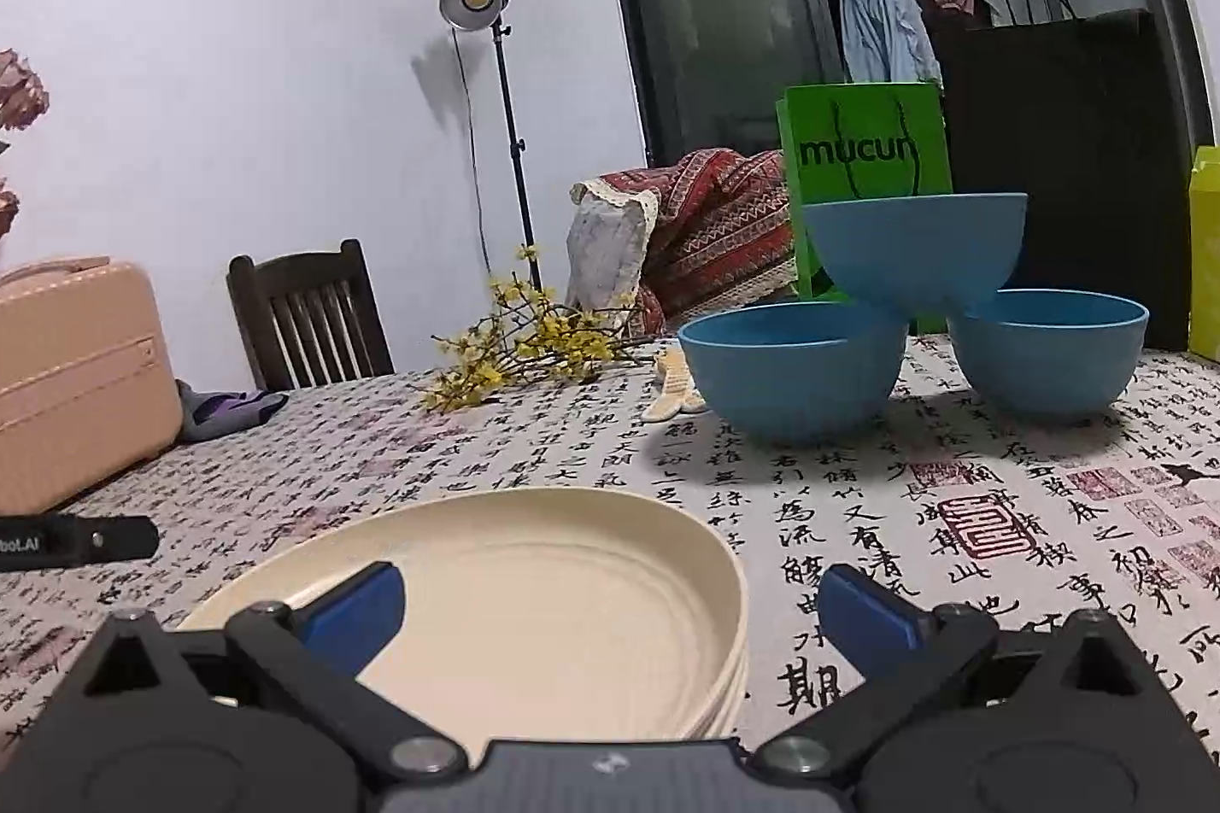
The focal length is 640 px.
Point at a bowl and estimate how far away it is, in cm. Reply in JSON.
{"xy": [794, 374], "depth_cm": 33.0}
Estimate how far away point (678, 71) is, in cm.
189.5
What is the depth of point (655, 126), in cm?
192.4
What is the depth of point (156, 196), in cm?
77.8
